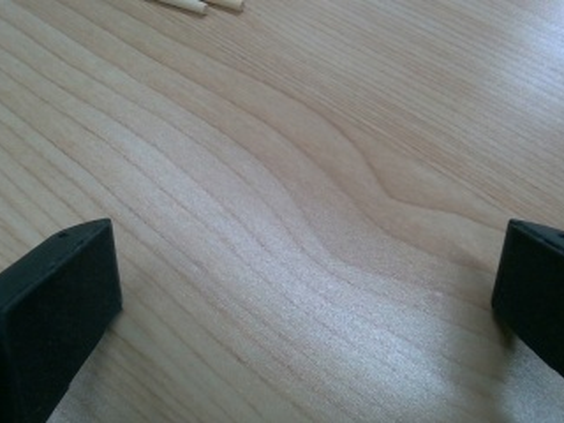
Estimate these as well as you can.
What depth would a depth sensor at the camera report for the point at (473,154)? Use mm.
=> ~120mm
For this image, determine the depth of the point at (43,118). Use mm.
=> ~121mm
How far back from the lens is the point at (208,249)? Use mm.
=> ~106mm
